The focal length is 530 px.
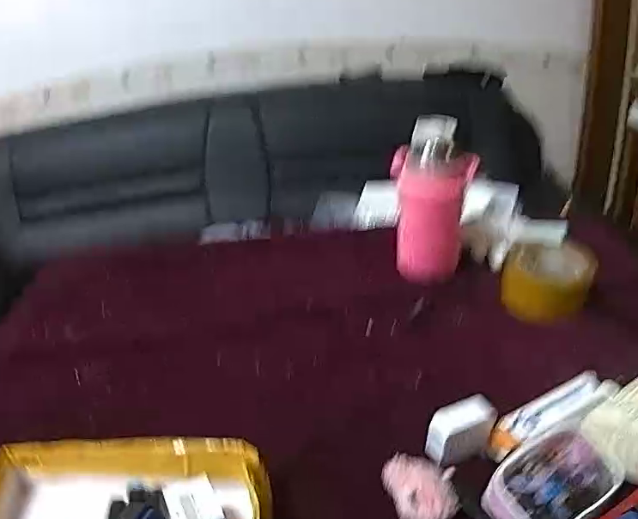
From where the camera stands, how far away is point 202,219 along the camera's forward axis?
1525mm

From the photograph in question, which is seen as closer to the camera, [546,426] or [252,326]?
[546,426]

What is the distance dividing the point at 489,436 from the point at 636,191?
1302 mm

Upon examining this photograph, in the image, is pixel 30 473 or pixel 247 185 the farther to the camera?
pixel 247 185

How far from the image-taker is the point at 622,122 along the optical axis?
1502 mm

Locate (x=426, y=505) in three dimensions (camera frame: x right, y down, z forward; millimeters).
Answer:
(69, 161, 315)

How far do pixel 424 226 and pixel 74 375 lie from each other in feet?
1.411

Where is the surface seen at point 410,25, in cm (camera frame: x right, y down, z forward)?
(28.5, -81.5, 167.7)

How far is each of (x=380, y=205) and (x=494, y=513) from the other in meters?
1.134

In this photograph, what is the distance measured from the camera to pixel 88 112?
1.659 m

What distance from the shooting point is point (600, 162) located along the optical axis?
163.4 cm

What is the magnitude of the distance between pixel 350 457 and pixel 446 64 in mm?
1644

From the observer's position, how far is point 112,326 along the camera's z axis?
0.595 metres

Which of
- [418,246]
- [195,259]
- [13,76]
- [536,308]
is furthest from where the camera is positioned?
[13,76]

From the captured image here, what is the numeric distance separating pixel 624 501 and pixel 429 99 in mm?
1469

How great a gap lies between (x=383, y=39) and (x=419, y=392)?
151.4 cm

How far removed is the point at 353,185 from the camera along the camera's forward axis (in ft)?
5.201

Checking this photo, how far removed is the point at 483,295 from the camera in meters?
0.609

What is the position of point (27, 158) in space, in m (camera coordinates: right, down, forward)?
(-0.919, -0.350, 1.472)

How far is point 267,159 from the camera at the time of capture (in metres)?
1.543

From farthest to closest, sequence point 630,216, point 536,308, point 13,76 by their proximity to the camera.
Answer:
point 13,76, point 630,216, point 536,308

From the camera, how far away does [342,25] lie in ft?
5.434

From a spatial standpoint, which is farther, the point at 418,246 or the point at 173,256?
the point at 173,256
